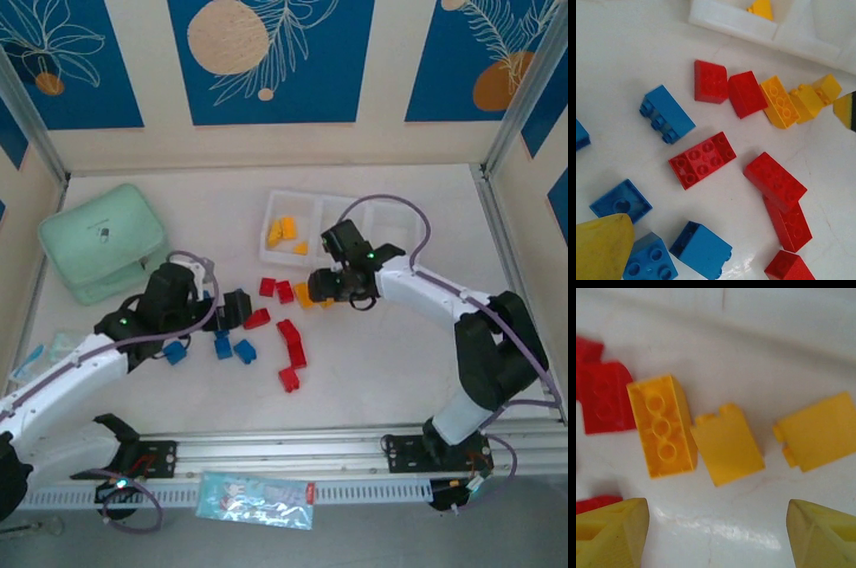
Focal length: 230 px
whats the distance gripper tips -> the white translucent plastic tray at pixel column 830, row 35
a) 36 cm b) 57 cm
Answer: a
